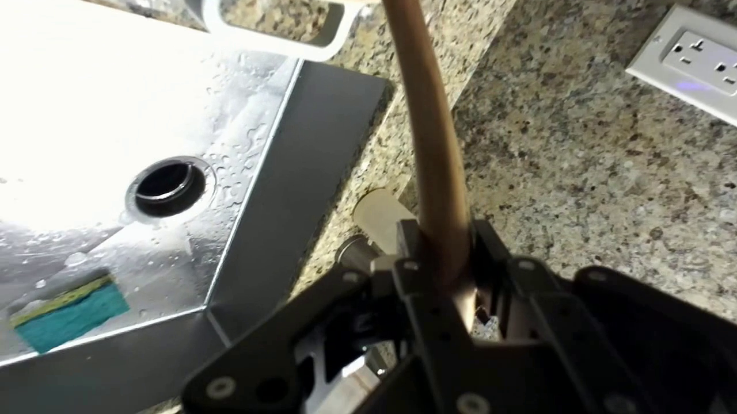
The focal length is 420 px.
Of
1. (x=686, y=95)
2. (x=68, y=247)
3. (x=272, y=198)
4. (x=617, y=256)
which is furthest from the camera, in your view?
(x=272, y=198)

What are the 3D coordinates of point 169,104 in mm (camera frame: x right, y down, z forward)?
(-224, -114, 468)

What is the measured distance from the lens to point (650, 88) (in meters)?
0.41

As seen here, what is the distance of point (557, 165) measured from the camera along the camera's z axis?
474 mm

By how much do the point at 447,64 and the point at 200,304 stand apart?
571 millimetres

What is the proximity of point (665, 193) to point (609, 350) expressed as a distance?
1.340 ft

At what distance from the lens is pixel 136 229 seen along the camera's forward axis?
551 mm

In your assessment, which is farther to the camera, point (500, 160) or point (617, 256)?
point (500, 160)

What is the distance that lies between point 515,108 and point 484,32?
0.312 feet

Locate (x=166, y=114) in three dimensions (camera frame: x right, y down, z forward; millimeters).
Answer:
(-230, -105, 474)

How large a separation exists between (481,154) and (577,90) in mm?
127

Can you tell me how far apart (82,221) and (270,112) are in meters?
0.26

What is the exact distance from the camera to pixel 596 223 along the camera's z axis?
452 mm

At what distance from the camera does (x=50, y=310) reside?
52.5cm

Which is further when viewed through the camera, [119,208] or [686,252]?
[119,208]

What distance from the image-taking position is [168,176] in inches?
21.34

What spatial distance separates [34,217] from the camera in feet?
1.48

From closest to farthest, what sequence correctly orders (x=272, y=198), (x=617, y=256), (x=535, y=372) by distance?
(x=535, y=372) < (x=617, y=256) < (x=272, y=198)

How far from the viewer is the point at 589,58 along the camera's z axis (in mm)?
445

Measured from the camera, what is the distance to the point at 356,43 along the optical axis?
0.37 meters

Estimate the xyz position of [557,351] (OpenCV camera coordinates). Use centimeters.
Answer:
(3.8, 2.9, 8.5)

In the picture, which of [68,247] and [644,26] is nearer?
[644,26]

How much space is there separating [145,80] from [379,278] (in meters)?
0.41
